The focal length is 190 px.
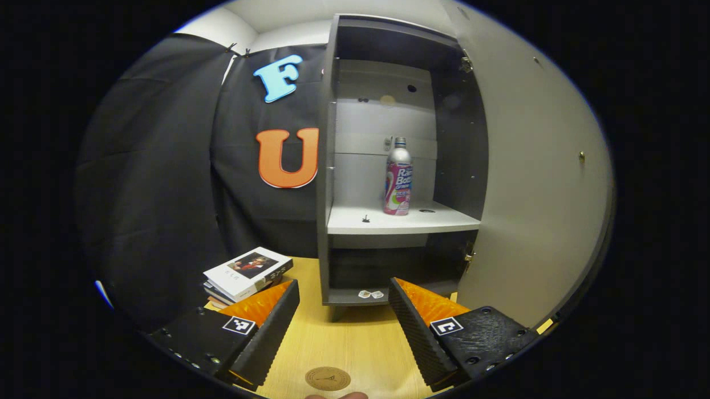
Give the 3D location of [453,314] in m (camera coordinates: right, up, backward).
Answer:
(0.060, -0.078, -0.076)

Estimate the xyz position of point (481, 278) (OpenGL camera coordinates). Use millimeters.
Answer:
(272, -188, -284)

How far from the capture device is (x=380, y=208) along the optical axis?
45.8 centimetres

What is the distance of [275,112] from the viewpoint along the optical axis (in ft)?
2.240

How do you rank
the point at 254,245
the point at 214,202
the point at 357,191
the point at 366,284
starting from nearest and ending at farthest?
the point at 366,284 < the point at 357,191 < the point at 214,202 < the point at 254,245

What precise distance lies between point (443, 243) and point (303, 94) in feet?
2.862

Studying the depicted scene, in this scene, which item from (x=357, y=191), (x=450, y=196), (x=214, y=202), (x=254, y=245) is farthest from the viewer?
(x=254, y=245)

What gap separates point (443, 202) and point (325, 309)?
1.662 ft

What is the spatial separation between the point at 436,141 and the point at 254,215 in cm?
81.9

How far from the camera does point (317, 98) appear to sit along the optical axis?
2.277ft

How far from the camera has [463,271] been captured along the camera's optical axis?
0.355 meters

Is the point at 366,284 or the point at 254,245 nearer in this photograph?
the point at 366,284

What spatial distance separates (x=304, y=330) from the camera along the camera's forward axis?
34.0 cm

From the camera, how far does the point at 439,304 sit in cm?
9.3

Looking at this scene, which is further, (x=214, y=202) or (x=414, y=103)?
(x=214, y=202)

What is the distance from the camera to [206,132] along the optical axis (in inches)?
21.81

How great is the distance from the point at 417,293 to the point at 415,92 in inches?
26.22

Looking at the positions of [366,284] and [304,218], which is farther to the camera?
[304,218]

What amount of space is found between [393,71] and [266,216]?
0.851 metres

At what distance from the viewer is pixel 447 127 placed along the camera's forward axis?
0.466 meters

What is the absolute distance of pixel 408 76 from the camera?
0.498m

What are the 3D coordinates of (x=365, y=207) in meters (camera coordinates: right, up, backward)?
(0.028, -0.023, -0.468)

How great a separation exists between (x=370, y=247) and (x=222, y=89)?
1.102 metres
